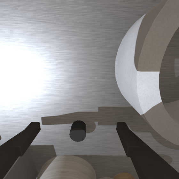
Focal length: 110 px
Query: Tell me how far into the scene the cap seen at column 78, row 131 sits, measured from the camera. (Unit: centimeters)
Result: The cap seen at column 78, row 131 sits about 10cm away.
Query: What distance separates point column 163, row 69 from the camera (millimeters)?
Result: It's 102mm away.
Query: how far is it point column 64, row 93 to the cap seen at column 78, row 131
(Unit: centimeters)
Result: Around 4cm, point to point.
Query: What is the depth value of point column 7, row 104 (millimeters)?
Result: About 111mm.
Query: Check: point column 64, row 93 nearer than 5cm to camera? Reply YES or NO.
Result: NO
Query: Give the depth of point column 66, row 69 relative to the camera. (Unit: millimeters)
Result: Estimated at 102mm.
